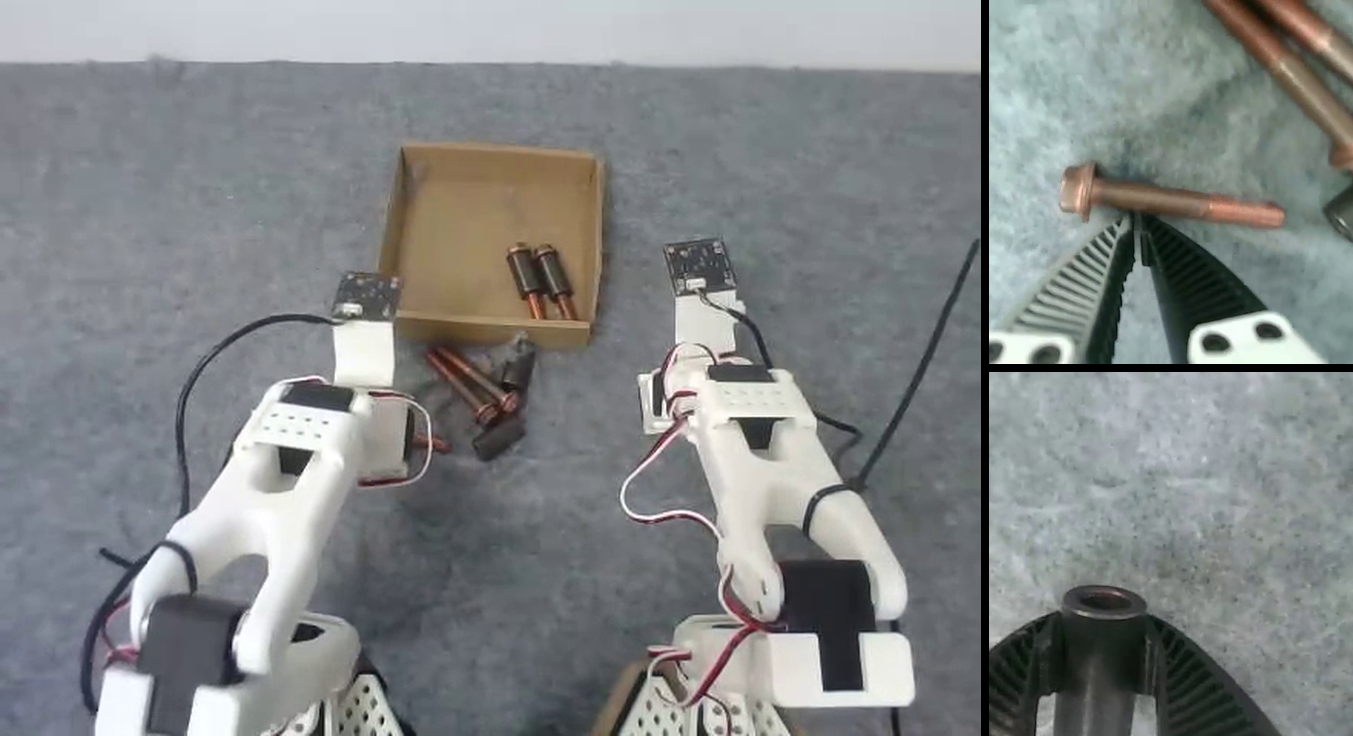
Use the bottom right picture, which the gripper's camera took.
1. what depth is the dark sleeve at pixel x=1098, y=673 at
[A] 6.5 cm
[B] 11.1 cm
[C] 3.9 cm
[D] 2.3 cm
B
2. From the camera, how far is the spot at pixel x=1036, y=499?
[A] 23.9 cm
[B] 12.4 cm
[C] 45.9 cm
[D] 88.1 cm
B
3. distance from camera to the spot at pixel x=1262, y=567?
[A] 8.7 cm
[B] 13.2 cm
B
4. Compute the norm of the vector from the spot at pixel x=1134, y=581 to the dark sleeve at pixel x=1098, y=673.
2.7 cm
5. dist the spot at pixel x=1262, y=567 to the spot at pixel x=1256, y=423?
[A] 1.3 cm
[B] 2.2 cm
[C] 3.5 cm
[D] 5.8 cm
C
6. depth of the spot at pixel x=1256, y=423
[A] 24.5 cm
[B] 12.8 cm
[C] 3.5 cm
[D] 6.7 cm
B
7. Need depth of the spot at pixel x=1113, y=558 from the camera.
[A] 12.8 cm
[B] 79.9 cm
[C] 43.4 cm
[D] 23.6 cm
A
